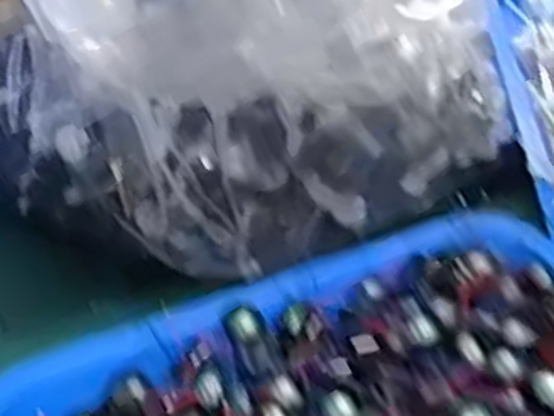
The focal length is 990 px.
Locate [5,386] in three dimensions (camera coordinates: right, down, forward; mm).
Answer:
(-123, 81, 449)

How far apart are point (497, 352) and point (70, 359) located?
0.197 metres

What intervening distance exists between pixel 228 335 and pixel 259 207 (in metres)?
0.086

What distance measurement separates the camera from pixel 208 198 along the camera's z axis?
1.698 feet

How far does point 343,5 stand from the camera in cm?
53.3

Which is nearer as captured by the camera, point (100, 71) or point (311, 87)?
point (100, 71)

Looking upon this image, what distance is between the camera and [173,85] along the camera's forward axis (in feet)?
1.647

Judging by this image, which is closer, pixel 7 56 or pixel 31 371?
pixel 31 371

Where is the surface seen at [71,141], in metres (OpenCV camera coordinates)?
(-0.110, -0.035, 0.523)

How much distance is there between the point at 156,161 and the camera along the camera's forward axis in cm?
50.6

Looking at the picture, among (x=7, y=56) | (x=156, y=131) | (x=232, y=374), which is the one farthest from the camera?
(x=7, y=56)

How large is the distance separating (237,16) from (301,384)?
18.8 cm

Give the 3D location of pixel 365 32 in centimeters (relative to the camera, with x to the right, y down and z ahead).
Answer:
(4.8, -9.5, 54.1)

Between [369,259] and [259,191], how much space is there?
69 millimetres

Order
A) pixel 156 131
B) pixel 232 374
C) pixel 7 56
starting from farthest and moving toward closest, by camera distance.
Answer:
1. pixel 7 56
2. pixel 156 131
3. pixel 232 374

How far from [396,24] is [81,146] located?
184 millimetres

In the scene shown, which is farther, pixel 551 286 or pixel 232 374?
pixel 551 286

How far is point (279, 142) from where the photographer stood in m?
0.544

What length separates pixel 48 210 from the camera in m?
0.556

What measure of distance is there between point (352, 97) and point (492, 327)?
0.476ft

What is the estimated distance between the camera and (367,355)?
0.468 metres

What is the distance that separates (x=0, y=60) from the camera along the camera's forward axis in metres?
0.563

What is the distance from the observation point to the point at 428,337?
0.475 metres
